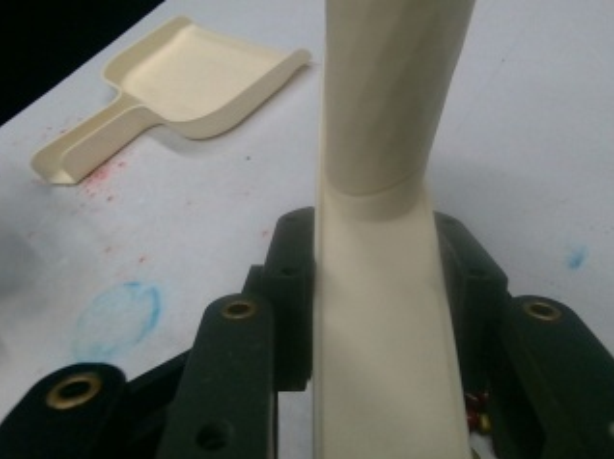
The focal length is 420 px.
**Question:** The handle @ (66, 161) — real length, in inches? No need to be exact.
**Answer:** 3 in

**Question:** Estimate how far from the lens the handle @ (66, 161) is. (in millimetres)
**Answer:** 279 mm

